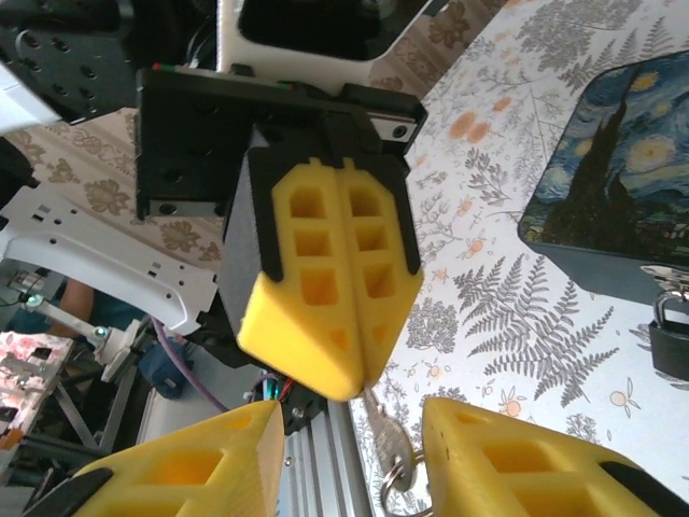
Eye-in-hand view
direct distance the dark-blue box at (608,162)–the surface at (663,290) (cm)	7.5
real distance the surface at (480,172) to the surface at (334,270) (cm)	37.2
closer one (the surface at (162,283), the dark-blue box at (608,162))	dark-blue box at (608,162)
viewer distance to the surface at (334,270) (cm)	11.1
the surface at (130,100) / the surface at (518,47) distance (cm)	46.9
